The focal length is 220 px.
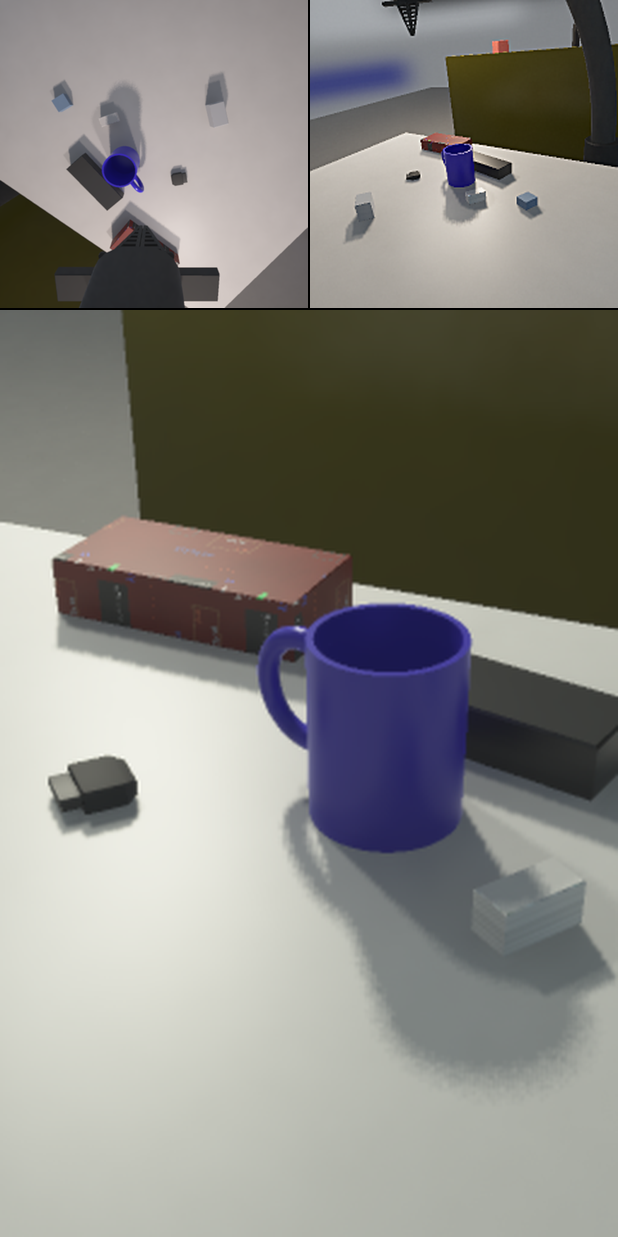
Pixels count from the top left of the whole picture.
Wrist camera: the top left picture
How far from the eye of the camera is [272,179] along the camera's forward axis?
1.653ft

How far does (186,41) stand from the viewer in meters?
0.444

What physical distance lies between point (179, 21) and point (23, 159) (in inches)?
17.58

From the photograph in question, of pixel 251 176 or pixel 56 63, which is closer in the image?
pixel 56 63

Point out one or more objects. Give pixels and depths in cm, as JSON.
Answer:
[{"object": "plug", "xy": [179, 179], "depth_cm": 49.2}, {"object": "block", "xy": [109, 119], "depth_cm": 45.6}, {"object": "mug", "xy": [122, 168], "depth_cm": 49.5}]

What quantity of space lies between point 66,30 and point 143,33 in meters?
0.156

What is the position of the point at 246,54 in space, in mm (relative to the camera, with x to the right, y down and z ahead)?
(189, -203, 449)

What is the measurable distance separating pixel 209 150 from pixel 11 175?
0.453 metres

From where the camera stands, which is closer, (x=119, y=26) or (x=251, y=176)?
(x=119, y=26)

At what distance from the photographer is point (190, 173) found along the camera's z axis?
501 mm

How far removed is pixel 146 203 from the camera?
0.517 m

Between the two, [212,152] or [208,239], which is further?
[208,239]

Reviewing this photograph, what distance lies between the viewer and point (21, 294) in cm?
63.0

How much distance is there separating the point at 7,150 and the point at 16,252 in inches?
16.61

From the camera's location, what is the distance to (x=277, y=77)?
1.502ft

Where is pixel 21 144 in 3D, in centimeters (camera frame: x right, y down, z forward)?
(-29.5, -2.0, 48.9)

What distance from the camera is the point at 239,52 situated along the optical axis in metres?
0.448

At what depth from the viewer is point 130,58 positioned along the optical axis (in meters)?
0.451
